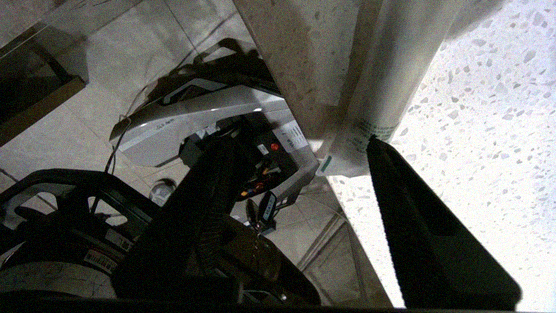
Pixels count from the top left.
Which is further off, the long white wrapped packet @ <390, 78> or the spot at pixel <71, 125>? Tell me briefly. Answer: Farther: the spot at pixel <71, 125>
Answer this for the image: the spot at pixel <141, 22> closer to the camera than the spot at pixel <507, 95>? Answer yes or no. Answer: no
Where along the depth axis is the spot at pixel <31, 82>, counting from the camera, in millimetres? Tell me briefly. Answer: Around 1036 millimetres.
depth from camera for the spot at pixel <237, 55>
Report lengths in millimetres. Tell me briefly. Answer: Depth: 946 millimetres.
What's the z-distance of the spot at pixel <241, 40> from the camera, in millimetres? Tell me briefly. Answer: Around 936 millimetres.
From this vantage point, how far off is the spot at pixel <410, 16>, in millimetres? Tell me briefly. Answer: 107 millimetres, roughly.
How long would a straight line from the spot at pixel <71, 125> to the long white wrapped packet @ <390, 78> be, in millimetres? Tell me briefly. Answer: 1373 millimetres
